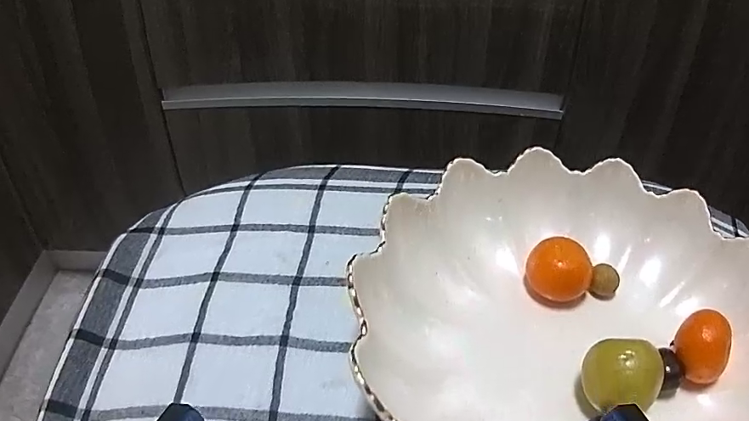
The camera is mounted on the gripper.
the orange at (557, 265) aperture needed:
4.5 cm.
